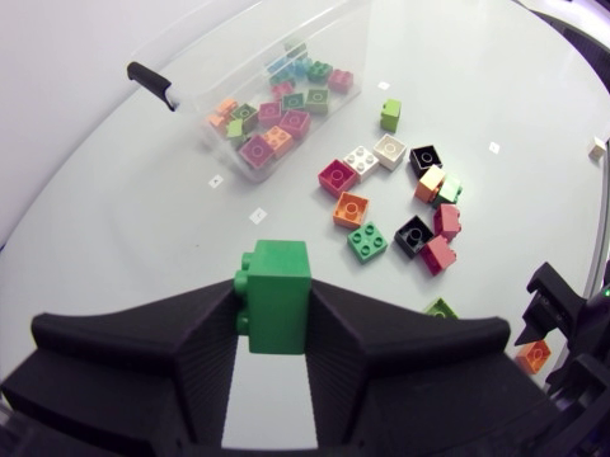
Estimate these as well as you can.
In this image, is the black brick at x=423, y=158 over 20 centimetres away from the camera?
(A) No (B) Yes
(B)

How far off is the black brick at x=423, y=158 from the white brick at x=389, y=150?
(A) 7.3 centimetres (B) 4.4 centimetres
(B)

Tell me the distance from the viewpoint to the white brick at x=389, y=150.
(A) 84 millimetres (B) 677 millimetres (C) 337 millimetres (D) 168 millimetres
(C)

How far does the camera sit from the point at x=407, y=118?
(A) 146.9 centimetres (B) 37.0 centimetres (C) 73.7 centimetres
(B)

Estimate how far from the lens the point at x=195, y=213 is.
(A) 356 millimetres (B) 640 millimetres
(A)

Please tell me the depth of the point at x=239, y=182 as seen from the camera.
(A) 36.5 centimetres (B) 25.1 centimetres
(A)

